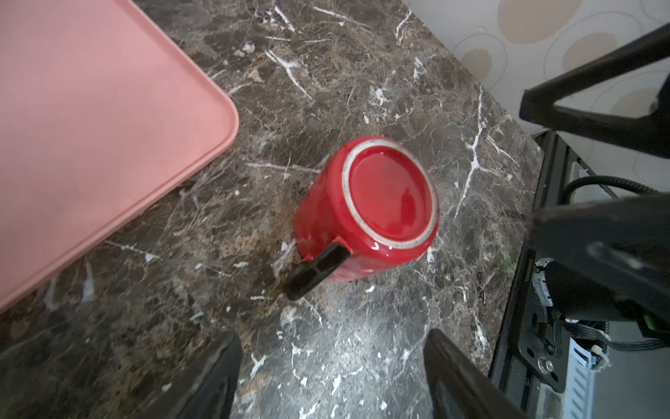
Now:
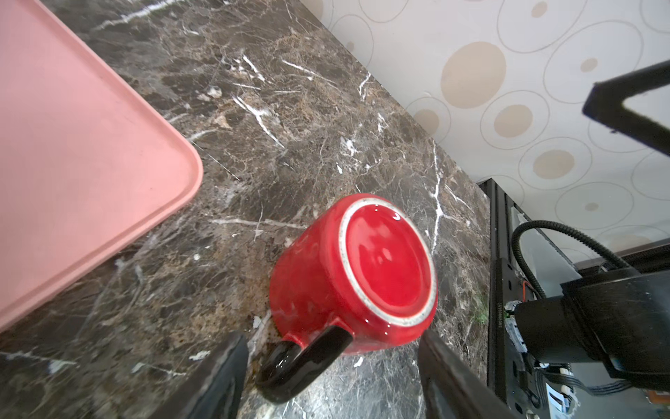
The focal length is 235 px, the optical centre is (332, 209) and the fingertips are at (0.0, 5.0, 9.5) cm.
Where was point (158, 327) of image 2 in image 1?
[210, 241]
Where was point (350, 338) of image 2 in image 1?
[348, 254]
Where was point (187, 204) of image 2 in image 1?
[228, 150]
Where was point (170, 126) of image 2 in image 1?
[213, 82]
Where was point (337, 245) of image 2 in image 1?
[340, 180]
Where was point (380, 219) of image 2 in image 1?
[386, 159]
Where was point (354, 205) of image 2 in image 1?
[361, 145]
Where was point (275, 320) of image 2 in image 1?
[299, 247]
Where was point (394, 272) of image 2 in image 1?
[395, 208]
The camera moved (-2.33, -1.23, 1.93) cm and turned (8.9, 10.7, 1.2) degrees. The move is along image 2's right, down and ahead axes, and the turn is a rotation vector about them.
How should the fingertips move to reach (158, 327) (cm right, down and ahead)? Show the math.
In image 1: (210, 241)
Lens distortion: small, but non-square pixels can throw off triangulation
Depth by eye ≈ 13.4 cm
Right of the camera ≈ -10.0 cm
Down from the camera ≈ 6.3 cm
From the fingertips = (right, down, depth) - fingertips = (-10.0, 6.3, 13.4) - (0.0, 5.0, 9.5) = (-10.0, 1.3, 3.9) cm
Between the fingers? no
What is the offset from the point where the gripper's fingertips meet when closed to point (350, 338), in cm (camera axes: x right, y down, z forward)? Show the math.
In image 1: (348, 254)
Lens distortion: small
Without the rotation = (348, 254) rotated by (-8.9, -10.7, -1.2) degrees = (305, 294)
Shift in x = 305 - 350 = -45 px
Pixels from centre = 305 - 332 = -27 px
Depth = (focal length × move right - pixels from centre × move ahead) / shift = (235 × (-2.33) - (-27) × 1.93) / (-45) = (-547.55 - (-52.11)) / (-45) = -495.44 / (-45) = 11.0 cm
Right of the camera ≈ 0.9 cm
Down from the camera ≈ 5.7 cm
From the fingertips = (right, down, depth) - fingertips = (0.9, 5.7, 11.0) - (0.0, 5.0, 9.5) = (0.9, 0.7, 1.5) cm
Between the fingers? maybe
